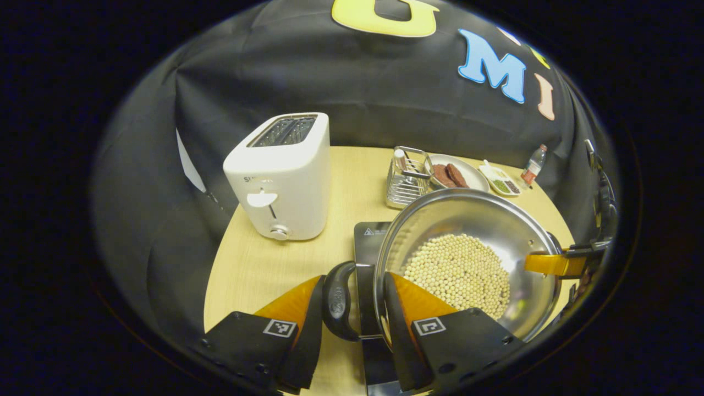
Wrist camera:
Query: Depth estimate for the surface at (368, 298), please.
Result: around 19.0 centimetres
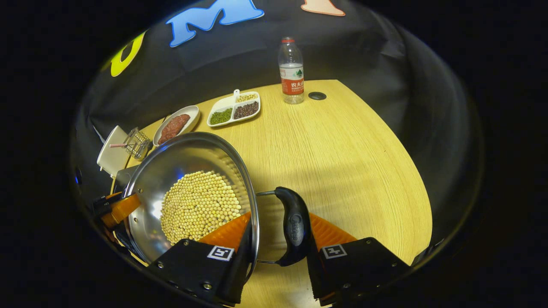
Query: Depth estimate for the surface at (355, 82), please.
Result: around 39.3 centimetres
